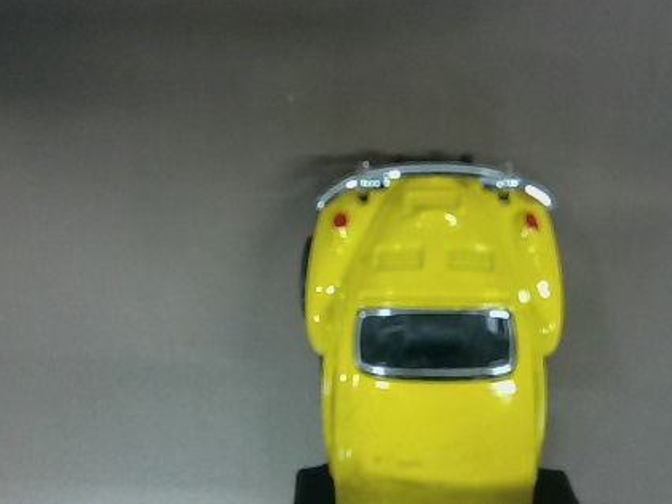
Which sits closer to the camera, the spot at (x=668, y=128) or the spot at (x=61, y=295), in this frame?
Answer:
It looks like the spot at (x=668, y=128) is nearer.
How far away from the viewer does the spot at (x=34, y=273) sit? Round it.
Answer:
That's 16 centimetres.
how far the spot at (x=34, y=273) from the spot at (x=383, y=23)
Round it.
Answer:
Best guess: 9 centimetres.
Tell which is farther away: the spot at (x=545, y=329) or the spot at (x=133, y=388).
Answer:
My answer is the spot at (x=133, y=388).
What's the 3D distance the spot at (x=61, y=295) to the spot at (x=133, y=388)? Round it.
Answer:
About 3 centimetres apart.
